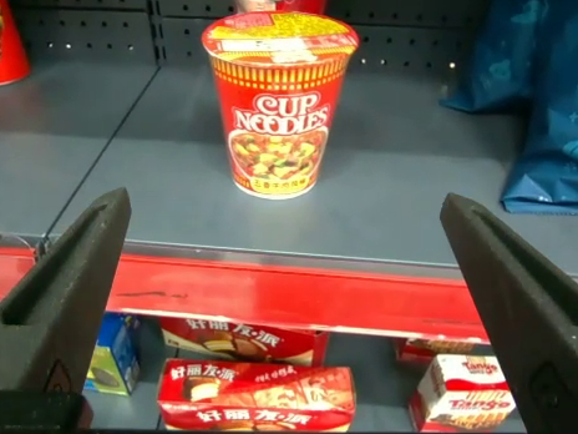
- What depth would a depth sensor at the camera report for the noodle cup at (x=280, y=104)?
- 24 cm
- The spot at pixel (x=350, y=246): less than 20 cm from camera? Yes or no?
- No
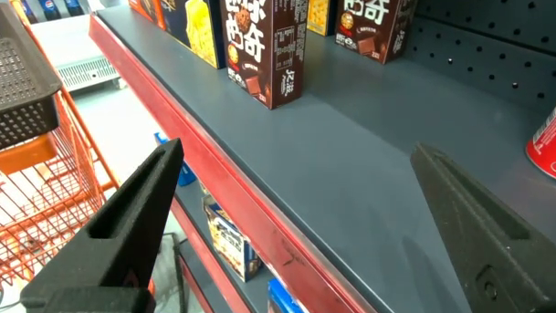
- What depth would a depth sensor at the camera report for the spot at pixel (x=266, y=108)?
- 34 cm
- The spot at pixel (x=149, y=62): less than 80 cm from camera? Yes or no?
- Yes
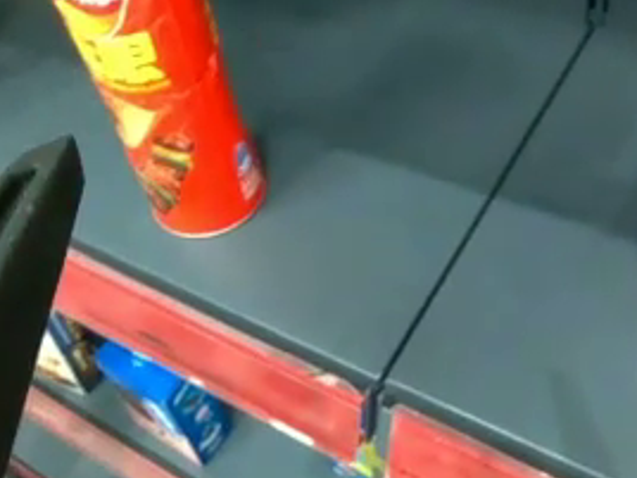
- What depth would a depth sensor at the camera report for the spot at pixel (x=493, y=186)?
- 42 cm
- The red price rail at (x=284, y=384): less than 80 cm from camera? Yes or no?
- Yes
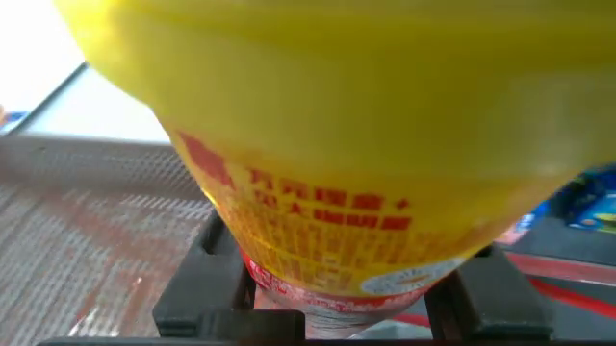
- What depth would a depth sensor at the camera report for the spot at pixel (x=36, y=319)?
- 35 cm
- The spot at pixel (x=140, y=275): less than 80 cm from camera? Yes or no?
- Yes
